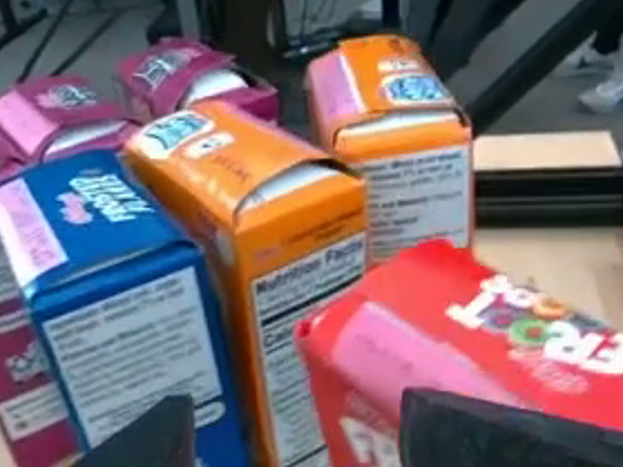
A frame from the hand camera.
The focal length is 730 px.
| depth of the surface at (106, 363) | 169 mm. |
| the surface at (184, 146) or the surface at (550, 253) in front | The surface at (184, 146). |
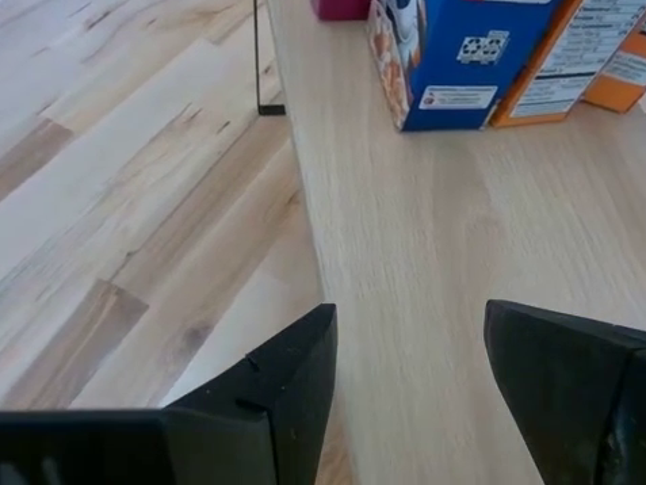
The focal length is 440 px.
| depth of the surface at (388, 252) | 171 mm. |
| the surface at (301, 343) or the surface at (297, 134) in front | The surface at (301, 343). |
